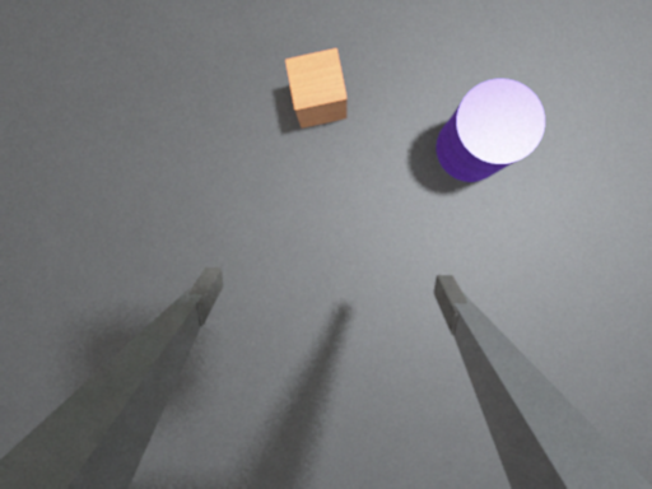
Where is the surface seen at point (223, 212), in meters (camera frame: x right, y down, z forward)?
(-0.055, -0.017, 0.202)

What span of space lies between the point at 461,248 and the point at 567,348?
7.1 cm

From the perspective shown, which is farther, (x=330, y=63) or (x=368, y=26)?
(x=368, y=26)

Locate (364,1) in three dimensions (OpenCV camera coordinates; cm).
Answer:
(2.1, -13.0, 20.2)

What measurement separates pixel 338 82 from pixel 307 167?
0.045 meters

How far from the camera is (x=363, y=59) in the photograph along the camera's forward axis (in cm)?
20.1

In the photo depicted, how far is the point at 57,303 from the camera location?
205mm

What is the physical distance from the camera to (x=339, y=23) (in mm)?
203

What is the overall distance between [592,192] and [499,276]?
0.063 meters

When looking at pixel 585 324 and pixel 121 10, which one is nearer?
pixel 585 324

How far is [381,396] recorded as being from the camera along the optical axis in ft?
0.633

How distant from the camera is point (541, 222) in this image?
0.192m

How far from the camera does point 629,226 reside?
0.622ft

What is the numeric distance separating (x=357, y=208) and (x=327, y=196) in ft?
0.054

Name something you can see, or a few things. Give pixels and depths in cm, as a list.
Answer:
- cylinder [490, 130]: 15.8 cm
- cube [317, 88]: 17.7 cm

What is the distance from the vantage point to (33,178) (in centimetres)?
20.9

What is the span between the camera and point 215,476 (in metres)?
0.196
